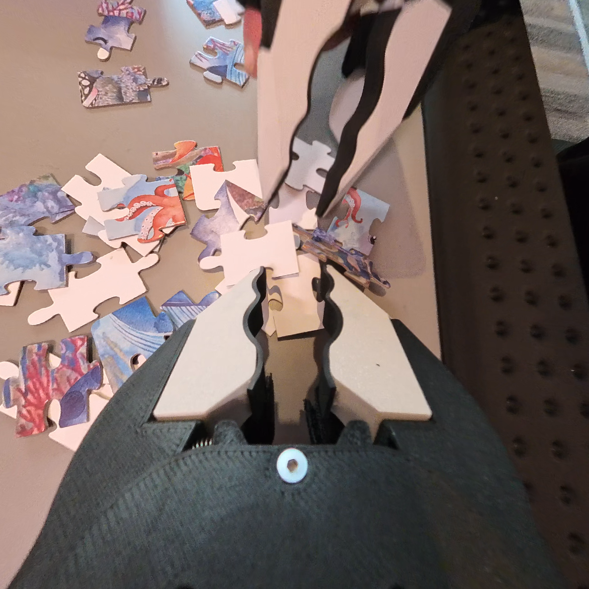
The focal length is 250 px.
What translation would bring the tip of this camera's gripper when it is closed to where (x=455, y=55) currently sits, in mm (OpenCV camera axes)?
(133, -181, 52)

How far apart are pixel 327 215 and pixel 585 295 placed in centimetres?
17.8

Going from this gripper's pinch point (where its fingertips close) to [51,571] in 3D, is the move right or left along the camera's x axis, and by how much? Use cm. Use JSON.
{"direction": "left", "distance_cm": 4.0}

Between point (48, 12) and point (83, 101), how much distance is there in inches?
3.70

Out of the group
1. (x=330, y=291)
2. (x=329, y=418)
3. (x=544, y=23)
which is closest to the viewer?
(x=330, y=291)

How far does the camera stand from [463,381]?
0.491ft

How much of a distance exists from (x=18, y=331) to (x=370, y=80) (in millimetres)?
234

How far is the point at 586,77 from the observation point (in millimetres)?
1439

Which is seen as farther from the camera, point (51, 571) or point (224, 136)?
point (224, 136)

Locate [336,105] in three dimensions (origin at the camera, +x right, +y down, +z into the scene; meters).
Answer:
(0.027, -0.121, 0.158)

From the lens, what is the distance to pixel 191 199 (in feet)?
0.562

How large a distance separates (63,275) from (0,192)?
0.074 meters

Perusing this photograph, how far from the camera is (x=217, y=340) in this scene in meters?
0.084

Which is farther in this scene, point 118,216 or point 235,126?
point 235,126

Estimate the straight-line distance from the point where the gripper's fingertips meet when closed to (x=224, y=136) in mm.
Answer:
122

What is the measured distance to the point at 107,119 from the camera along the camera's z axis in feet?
0.586

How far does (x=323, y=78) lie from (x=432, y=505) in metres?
0.276

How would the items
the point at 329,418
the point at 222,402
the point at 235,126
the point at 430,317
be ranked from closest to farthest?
the point at 222,402
the point at 329,418
the point at 430,317
the point at 235,126

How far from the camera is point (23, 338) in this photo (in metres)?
0.140

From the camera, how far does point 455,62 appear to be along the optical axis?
20.2 centimetres

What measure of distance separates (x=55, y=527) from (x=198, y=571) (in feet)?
0.097

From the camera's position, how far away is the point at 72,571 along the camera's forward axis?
0.038m

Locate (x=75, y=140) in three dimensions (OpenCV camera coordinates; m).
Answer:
(-0.153, -0.108, 0.172)

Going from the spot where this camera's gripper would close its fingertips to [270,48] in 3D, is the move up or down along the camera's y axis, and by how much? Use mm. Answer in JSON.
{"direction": "up", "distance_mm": 82}

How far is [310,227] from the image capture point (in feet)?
0.573

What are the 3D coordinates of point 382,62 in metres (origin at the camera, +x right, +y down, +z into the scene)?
(0.040, -0.106, 0.112)
